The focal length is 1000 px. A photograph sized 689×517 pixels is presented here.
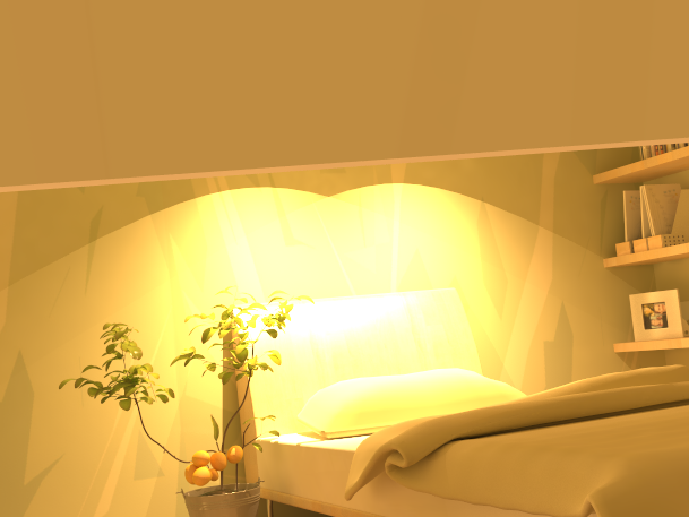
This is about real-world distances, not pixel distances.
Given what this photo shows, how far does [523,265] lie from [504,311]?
0.79ft

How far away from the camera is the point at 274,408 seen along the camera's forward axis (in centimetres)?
375

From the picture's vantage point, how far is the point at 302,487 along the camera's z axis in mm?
3293

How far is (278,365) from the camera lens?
3.82m

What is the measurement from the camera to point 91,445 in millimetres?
3649

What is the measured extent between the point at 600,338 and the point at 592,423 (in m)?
2.20

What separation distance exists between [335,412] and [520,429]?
88cm

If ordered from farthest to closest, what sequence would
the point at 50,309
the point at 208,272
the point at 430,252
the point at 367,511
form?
the point at 430,252
the point at 208,272
the point at 50,309
the point at 367,511

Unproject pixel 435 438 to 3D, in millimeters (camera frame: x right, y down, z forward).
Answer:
(219, 435, 2419)

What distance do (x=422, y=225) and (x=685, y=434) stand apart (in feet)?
7.63

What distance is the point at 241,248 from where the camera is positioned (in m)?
3.99

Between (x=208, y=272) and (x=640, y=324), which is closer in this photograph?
(x=208, y=272)

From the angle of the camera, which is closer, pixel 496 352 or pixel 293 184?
pixel 293 184

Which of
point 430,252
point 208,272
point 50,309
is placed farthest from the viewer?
point 430,252

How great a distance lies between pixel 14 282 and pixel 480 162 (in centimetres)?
208

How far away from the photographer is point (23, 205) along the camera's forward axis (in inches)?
144

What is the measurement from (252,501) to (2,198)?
1.43 meters

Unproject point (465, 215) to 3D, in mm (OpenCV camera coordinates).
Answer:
(536, -190, 4452)

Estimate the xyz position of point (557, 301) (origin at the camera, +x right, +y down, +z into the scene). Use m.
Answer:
(0.97, 0.20, 4.60)

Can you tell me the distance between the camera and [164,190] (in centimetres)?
389

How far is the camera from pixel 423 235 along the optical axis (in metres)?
4.35

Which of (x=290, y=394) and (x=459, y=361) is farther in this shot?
(x=459, y=361)

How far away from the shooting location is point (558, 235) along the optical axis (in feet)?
15.3
